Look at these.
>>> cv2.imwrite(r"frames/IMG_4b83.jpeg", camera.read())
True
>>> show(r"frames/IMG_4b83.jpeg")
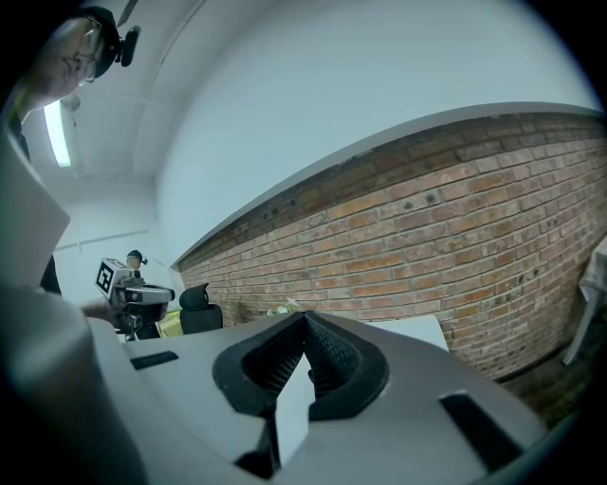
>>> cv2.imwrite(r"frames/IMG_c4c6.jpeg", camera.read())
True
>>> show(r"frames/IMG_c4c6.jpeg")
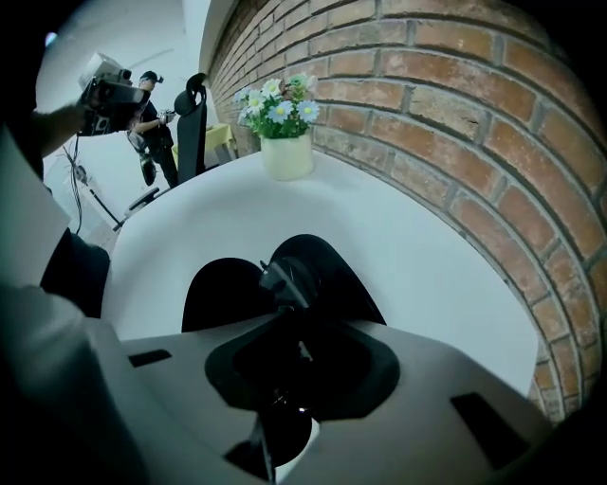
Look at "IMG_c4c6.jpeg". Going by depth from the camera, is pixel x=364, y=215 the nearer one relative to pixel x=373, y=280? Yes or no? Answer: no
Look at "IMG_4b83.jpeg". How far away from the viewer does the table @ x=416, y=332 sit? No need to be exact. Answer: I'd say 400 mm.
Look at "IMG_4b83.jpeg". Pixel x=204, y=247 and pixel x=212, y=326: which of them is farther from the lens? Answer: Farther: pixel x=204, y=247
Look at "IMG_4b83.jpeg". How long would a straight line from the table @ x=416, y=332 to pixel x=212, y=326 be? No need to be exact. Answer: Straight line: 1060 mm.
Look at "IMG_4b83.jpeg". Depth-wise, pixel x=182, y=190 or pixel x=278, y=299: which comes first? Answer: It looks like pixel x=278, y=299 is nearer.
